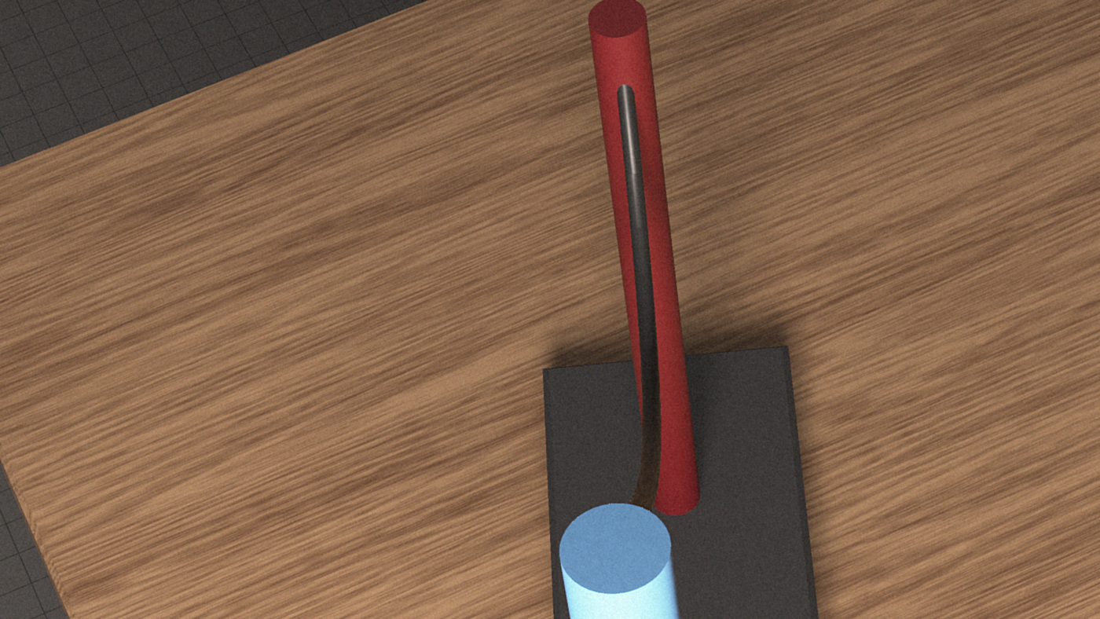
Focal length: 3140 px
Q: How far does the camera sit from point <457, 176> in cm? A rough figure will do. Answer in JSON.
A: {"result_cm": 97}
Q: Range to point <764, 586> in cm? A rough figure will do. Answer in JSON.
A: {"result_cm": 84}
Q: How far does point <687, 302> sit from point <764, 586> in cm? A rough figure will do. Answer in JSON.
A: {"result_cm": 12}
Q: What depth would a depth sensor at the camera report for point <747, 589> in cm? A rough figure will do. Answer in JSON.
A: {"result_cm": 84}
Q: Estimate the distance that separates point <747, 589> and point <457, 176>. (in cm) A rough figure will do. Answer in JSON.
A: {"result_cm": 19}
